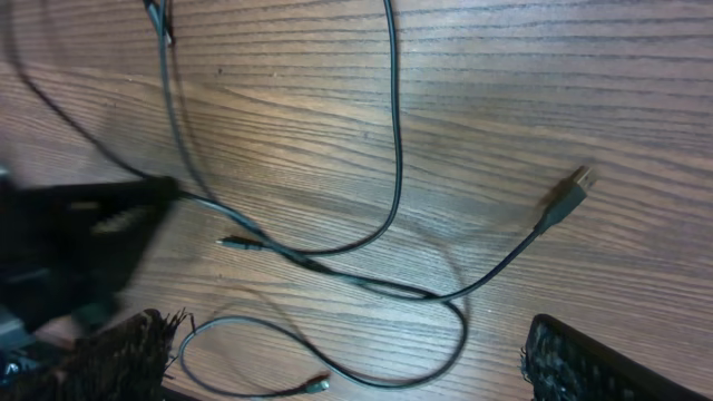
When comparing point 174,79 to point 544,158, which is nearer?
point 544,158

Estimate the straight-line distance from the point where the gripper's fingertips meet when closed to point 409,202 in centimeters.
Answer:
17.8

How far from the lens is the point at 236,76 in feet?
0.89

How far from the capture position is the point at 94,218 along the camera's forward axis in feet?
0.72

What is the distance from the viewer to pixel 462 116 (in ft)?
0.77

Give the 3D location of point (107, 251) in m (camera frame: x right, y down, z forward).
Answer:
(-0.144, 0.031, 0.210)

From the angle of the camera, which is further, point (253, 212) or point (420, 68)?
point (253, 212)

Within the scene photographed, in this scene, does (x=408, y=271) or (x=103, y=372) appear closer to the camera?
(x=103, y=372)

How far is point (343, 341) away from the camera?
0.33 m

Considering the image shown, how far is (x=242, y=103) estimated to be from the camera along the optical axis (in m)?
0.28

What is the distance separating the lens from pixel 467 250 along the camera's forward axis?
26.4 cm

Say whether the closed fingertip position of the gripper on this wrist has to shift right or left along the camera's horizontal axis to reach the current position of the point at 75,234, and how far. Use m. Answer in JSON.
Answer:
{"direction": "left", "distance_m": 0.157}

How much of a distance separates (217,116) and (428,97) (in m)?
0.17

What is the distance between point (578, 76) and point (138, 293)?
0.45 meters

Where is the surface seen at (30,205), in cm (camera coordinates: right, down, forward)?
(-17.1, 0.4, 18.9)

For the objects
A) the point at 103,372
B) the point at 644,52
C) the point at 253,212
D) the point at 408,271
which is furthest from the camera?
the point at 253,212

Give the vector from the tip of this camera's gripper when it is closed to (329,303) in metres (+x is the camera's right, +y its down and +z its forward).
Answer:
(-0.021, 0.058, 0.225)

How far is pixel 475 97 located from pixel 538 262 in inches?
4.85

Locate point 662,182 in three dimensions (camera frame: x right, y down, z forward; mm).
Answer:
(184, -10, 214)

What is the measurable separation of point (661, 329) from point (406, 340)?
18.0 centimetres

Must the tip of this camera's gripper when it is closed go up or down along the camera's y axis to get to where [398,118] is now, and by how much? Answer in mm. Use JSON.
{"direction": "up", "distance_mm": 89}

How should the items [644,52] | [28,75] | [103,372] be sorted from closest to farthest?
[103,372], [644,52], [28,75]

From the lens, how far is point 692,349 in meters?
0.24

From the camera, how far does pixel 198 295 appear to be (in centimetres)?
36.5

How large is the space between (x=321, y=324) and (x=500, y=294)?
0.16 metres

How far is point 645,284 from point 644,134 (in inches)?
3.99

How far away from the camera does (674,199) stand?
215 millimetres
